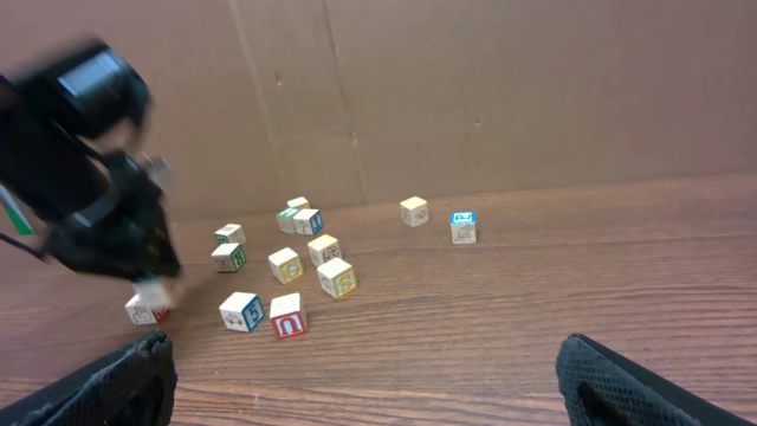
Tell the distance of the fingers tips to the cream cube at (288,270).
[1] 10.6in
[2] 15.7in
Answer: [2] 15.7in
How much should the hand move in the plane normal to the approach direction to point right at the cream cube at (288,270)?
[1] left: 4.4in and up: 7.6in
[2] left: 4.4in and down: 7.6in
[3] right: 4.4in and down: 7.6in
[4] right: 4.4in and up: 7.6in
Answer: [2] left: 4.4in and down: 7.6in
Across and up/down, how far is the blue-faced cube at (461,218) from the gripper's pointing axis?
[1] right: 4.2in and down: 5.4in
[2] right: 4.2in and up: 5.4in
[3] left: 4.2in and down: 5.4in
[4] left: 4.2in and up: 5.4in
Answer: [1] right: 4.2in and down: 5.4in
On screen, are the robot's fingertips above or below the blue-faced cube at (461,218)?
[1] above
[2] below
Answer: [2] below
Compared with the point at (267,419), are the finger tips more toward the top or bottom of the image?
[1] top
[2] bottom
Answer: [1] top
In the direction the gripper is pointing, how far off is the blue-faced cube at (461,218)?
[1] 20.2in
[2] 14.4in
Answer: [2] 14.4in
